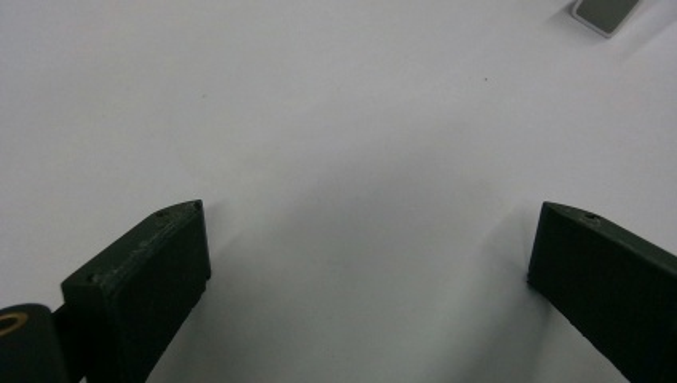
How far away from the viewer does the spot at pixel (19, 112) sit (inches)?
The camera is 5.0in from the spot at pixel (19, 112).
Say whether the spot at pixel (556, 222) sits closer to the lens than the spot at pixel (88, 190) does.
Yep
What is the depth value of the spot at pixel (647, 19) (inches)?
About 5.8in from the camera.
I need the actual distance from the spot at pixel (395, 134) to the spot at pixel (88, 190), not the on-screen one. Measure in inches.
About 4.1in, straight-line.
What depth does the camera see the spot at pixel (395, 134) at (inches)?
It's about 4.8in away.
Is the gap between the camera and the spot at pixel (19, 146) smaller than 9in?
Yep
